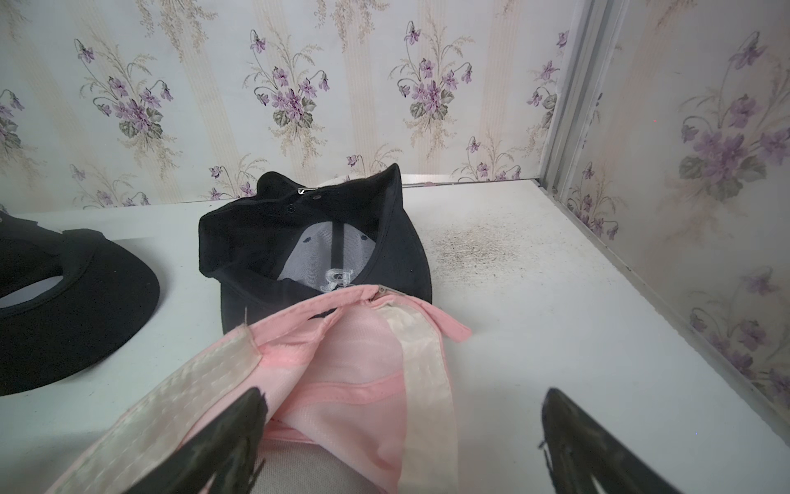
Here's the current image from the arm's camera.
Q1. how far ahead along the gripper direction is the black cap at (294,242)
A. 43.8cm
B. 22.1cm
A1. B. 22.1cm

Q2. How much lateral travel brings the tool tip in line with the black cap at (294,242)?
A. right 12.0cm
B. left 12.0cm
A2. B. left 12.0cm

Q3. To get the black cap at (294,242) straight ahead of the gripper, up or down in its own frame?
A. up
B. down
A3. B. down

